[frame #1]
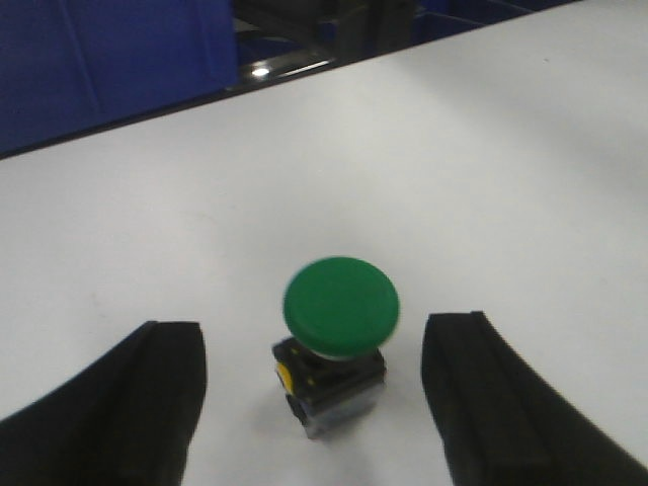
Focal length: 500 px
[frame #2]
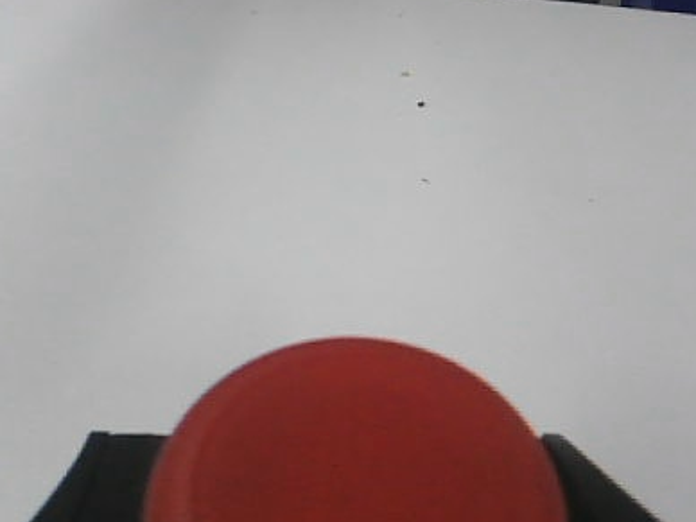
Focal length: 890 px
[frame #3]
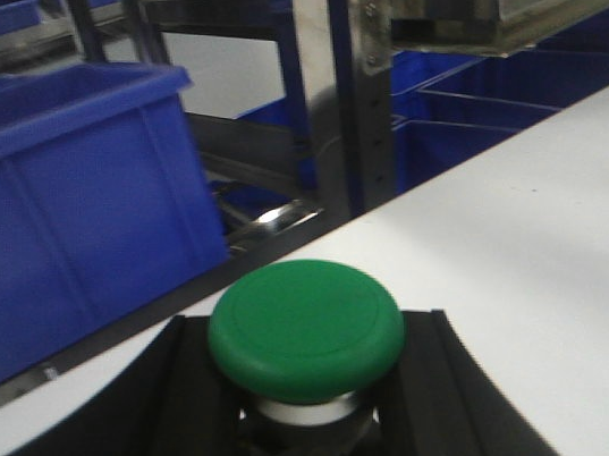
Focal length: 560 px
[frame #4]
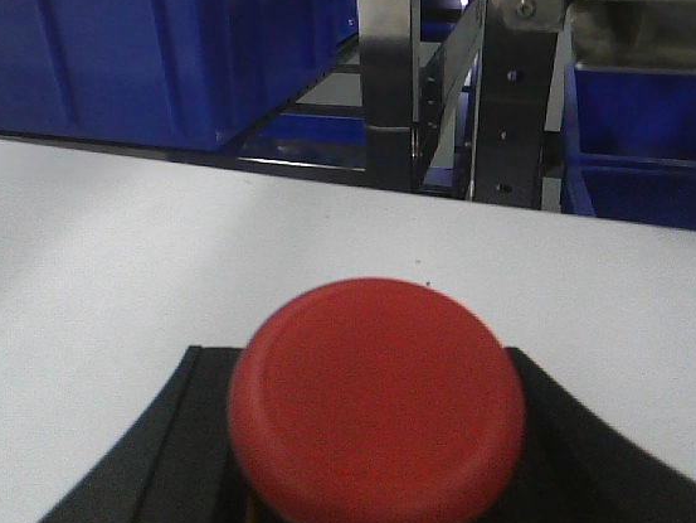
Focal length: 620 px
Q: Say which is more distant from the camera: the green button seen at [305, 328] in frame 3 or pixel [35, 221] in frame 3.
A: Pixel [35, 221] in frame 3.
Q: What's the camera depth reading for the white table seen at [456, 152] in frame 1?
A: 0.338 metres.
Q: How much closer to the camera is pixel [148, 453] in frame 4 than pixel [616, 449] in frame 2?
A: 0.075 metres.
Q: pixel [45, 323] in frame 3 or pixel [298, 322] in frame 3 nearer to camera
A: Pixel [298, 322] in frame 3.
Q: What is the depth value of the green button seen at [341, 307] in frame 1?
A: 0.171 metres.
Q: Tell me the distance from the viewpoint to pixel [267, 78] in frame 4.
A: 0.519 metres.
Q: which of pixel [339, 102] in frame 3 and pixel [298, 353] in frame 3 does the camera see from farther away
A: Pixel [339, 102] in frame 3.
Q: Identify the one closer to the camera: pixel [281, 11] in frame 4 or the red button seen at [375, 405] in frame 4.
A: The red button seen at [375, 405] in frame 4.
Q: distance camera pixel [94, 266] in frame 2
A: 0.200 metres.
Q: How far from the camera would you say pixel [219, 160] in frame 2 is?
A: 0.230 metres.
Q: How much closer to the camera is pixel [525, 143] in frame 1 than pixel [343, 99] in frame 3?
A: 0.245 metres.
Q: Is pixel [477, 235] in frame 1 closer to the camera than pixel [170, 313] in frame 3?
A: Yes.
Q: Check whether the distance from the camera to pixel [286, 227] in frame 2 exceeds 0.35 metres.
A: No.
